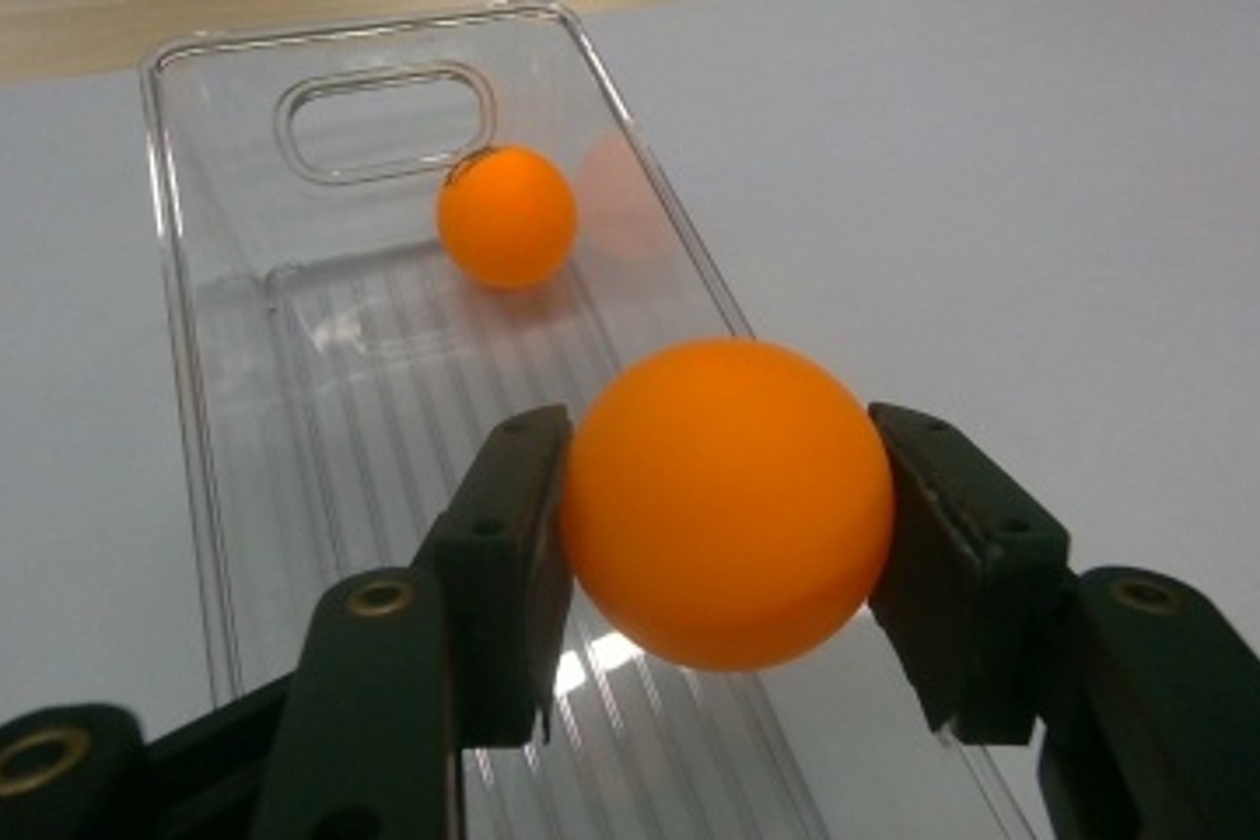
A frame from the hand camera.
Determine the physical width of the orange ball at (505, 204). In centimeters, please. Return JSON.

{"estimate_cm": 3.8}

